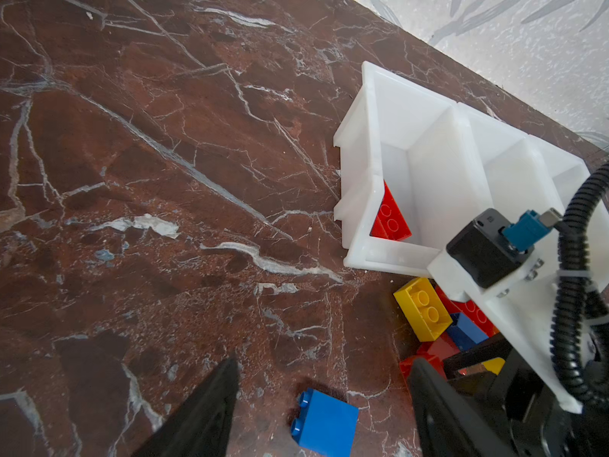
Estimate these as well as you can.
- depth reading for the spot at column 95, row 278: 0.186 metres.
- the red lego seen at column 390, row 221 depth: 0.258 metres.
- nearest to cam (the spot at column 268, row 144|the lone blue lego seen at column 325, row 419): The lone blue lego seen at column 325, row 419.
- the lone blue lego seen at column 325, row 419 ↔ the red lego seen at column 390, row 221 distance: 0.170 metres.
